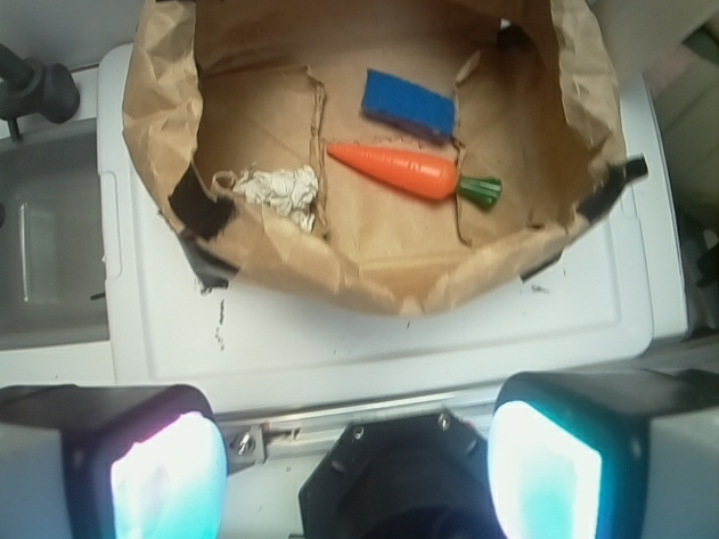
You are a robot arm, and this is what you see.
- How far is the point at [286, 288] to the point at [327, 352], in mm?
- Approximately 116 millimeters.
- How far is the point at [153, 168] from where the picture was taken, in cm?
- Approximately 16.7 centimeters.
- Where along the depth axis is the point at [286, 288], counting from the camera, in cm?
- Approximately 17.3 centimeters.
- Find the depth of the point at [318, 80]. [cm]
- Approximately 27.7 centimeters.
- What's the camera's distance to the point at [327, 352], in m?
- Approximately 0.277 meters.
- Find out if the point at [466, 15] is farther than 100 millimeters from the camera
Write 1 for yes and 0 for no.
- 1
